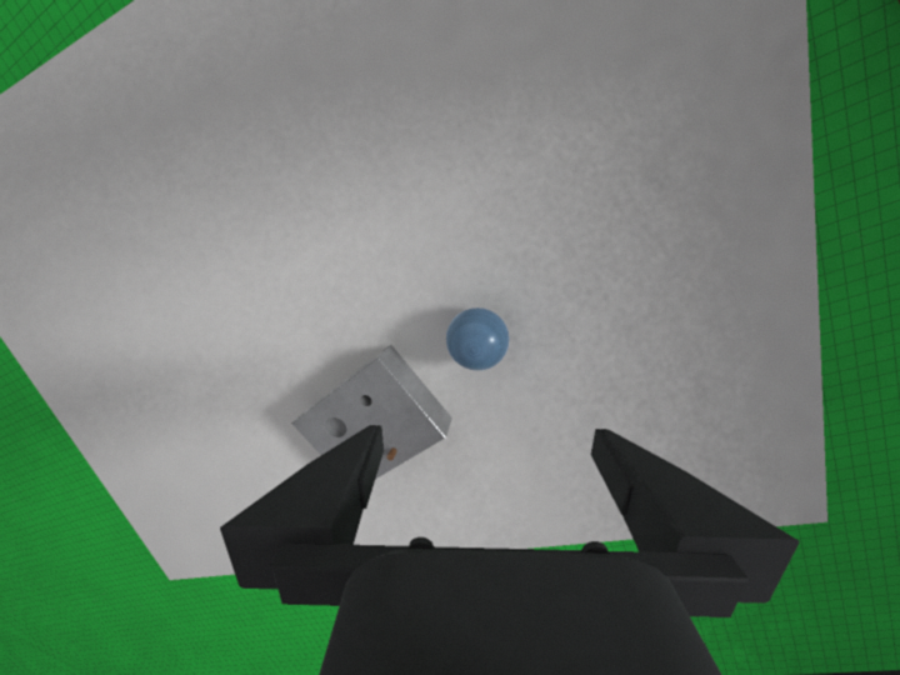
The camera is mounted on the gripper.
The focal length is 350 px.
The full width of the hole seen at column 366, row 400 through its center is 0.4 inches.
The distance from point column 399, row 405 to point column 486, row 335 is 3.3 inches.
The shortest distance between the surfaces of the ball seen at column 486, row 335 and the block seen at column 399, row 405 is 1.6 inches.
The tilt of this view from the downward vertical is 21°.
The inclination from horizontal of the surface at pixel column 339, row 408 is 0°.
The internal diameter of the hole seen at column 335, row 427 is 0.7 inches.
